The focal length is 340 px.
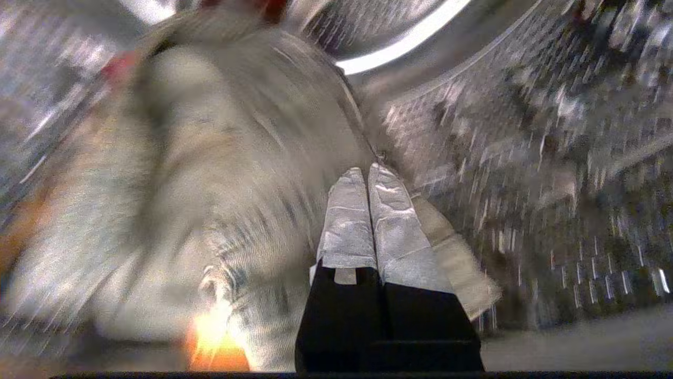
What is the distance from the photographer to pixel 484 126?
339 millimetres

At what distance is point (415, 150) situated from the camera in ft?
1.136
